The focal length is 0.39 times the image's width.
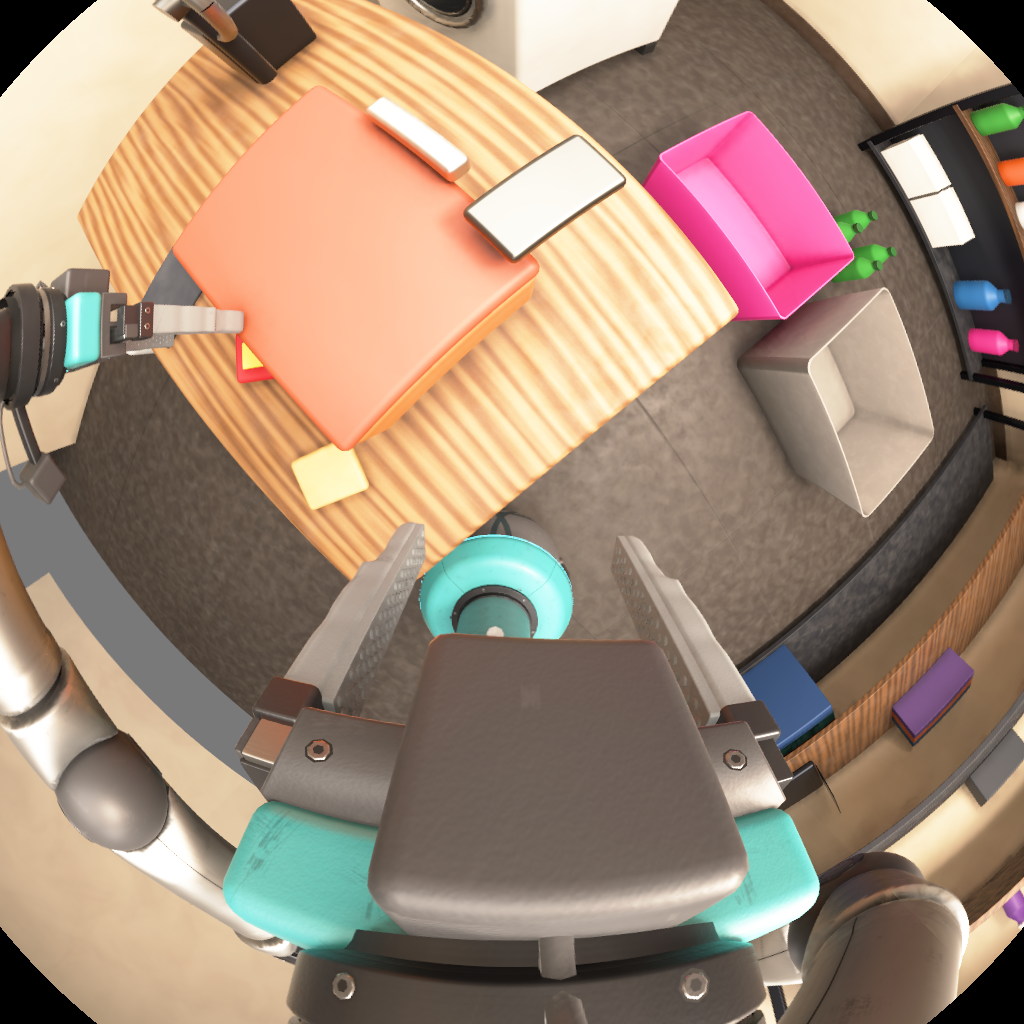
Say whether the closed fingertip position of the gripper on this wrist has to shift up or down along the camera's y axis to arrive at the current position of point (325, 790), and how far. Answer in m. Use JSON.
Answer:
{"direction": "down", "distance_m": 0.025}

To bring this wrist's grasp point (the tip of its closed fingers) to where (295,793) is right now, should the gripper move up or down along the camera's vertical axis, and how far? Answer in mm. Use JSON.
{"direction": "down", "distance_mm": 25}

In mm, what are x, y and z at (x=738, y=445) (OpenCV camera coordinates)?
(722, -212, 1114)

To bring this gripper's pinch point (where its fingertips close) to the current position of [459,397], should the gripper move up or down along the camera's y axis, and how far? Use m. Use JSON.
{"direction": "up", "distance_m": 0.125}

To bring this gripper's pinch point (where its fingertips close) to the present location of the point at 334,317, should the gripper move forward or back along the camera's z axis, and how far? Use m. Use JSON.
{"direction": "forward", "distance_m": 0.072}

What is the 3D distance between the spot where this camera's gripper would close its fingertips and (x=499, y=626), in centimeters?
59.3

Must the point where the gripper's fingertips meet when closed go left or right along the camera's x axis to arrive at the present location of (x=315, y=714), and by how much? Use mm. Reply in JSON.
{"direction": "left", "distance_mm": 37}

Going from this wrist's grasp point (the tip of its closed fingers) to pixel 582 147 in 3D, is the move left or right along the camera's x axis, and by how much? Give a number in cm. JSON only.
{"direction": "right", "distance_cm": 4.1}

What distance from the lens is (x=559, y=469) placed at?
1.152 meters

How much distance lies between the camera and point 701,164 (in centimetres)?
78.6

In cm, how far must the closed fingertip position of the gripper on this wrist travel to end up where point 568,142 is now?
25.1

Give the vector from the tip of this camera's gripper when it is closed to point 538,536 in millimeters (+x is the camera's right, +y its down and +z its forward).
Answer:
(63, 46, 825)

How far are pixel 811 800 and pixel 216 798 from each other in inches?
133.74

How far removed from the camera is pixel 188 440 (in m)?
1.113

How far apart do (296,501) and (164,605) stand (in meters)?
1.828

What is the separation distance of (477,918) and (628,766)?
1.9 cm

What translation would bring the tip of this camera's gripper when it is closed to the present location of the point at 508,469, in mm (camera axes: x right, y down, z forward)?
(-7, -57, 226)

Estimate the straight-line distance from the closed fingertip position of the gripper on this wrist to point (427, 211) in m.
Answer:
0.234

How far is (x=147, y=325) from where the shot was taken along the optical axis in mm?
141

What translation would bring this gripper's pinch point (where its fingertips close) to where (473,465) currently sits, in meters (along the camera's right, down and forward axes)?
(-0.042, -0.061, 0.225)
